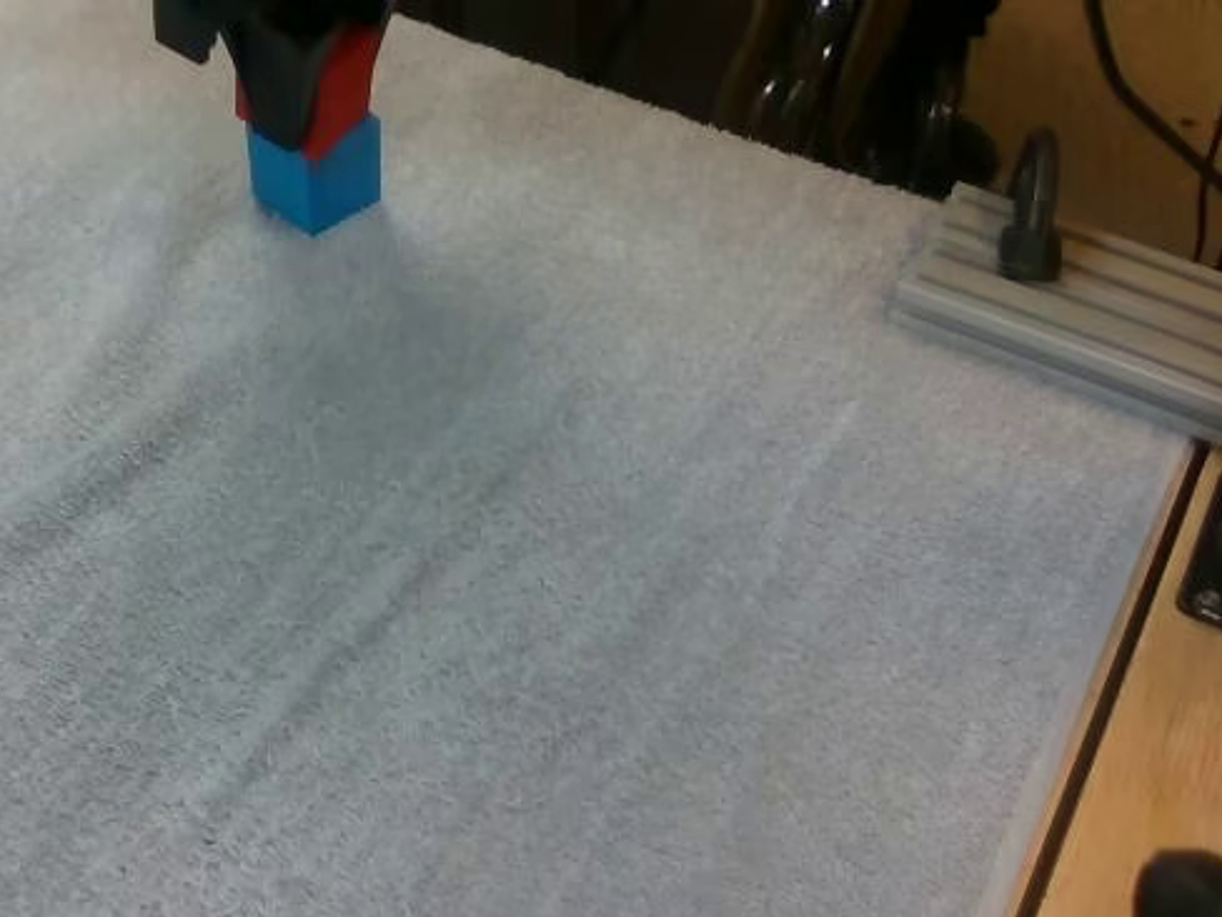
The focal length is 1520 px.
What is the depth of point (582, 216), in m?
0.670
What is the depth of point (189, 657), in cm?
51.6
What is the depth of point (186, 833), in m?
0.471
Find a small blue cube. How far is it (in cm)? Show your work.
Position in the image: (321, 194)
Edge pixels: (254, 184), (379, 171)
Size in the image = √((379 − 254)² + (184 − 171)²) = 126 px
Real size ≈ 5.5 cm
Depth = focal length × real size / size in the image = 1520 × 5.5 / 126 = 66.3 cm
